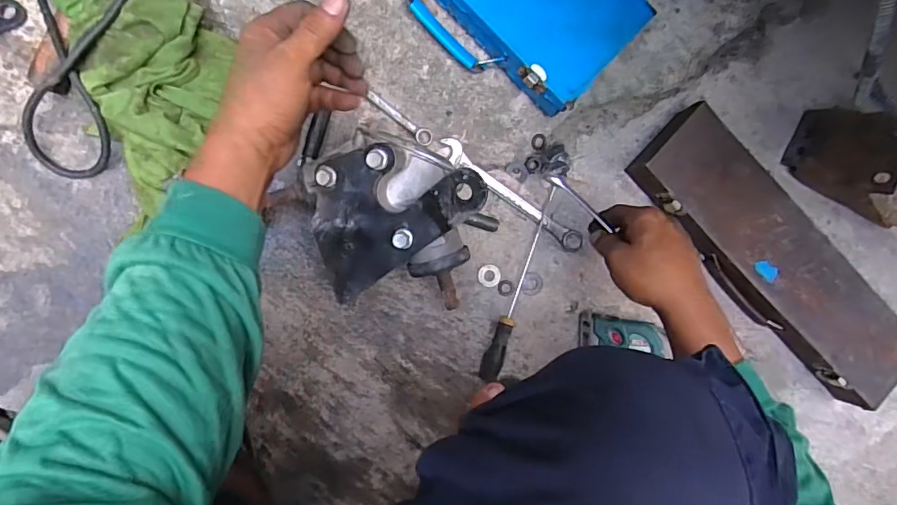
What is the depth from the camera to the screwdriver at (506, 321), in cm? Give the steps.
Edges: (550, 187), (486, 382)
Physical size across the line of sight ~ 23.7 cm
Apparent size = sqrt((550 - 486)**2 + (382 - 187)**2) = 205 px
Focal length ~ 520 px
Distance = focal length * physical size / apparent size = 520 * 23.7 / 205 = 60.1 cm
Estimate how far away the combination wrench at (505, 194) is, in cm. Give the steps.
Edges: (439, 140), (581, 247)
Physical size across the line of sight ~ 20.6 cm
Apparent size = sqrt((581 - 439)**2 + (247 - 140)**2) = 178 px
Distance = focal length * physical size / apparent size = 520 * 20.6 / 178 = 60.2 cm
